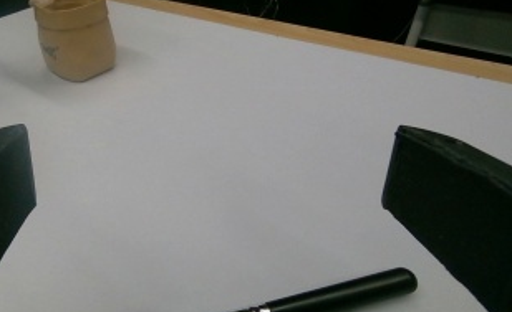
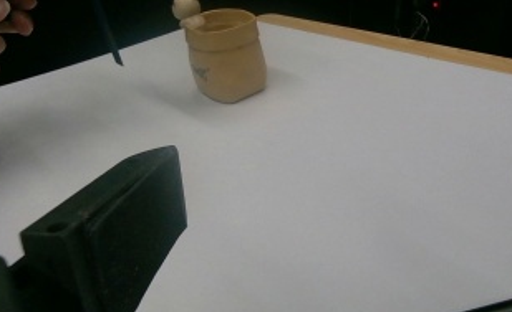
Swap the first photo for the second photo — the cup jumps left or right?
right
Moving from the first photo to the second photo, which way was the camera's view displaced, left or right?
left
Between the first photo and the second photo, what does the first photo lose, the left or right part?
left
